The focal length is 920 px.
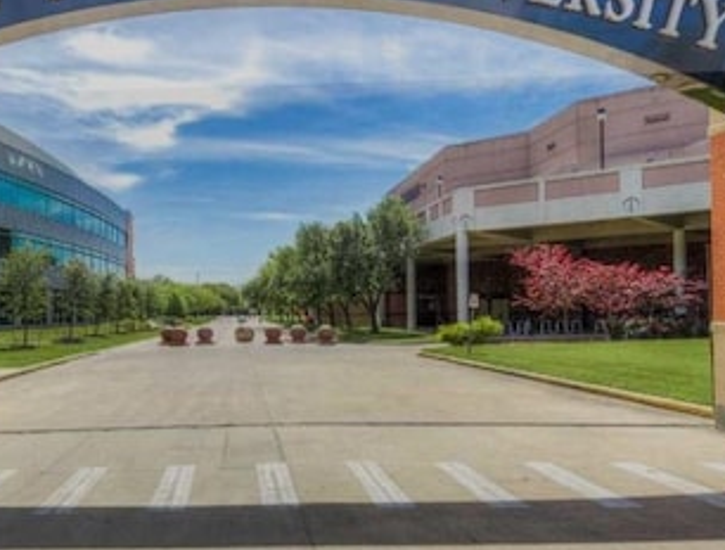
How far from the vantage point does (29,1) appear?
11.8 metres

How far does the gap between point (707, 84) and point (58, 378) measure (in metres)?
20.0

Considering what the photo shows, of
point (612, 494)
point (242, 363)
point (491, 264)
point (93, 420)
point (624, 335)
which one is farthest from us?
point (491, 264)

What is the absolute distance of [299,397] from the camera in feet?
64.8

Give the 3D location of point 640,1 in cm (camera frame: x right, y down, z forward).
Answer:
(376, -374, 1268)

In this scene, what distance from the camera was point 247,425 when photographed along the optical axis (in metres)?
14.8

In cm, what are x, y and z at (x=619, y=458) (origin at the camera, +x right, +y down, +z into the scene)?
(306, 219, 1165)

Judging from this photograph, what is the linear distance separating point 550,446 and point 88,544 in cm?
704

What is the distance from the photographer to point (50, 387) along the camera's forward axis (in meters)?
23.1

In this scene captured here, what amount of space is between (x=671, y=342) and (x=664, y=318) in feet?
22.8

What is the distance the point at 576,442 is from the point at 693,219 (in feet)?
127

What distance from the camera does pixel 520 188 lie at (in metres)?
53.3

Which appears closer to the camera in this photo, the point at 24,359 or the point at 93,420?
the point at 93,420

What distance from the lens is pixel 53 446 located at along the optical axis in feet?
41.6

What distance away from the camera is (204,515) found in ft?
27.5

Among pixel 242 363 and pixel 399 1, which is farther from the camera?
pixel 242 363

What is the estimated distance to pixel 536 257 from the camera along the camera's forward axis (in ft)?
162

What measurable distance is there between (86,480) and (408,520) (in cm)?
393

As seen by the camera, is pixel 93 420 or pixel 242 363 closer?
pixel 93 420

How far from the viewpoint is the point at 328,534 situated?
25.4 feet

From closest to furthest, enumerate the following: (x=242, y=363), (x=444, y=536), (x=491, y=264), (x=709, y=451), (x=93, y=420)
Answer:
(x=444, y=536), (x=709, y=451), (x=93, y=420), (x=242, y=363), (x=491, y=264)

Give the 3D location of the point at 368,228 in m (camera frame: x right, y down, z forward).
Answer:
(0.29, -2.99, 58.60)

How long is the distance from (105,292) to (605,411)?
48005 mm
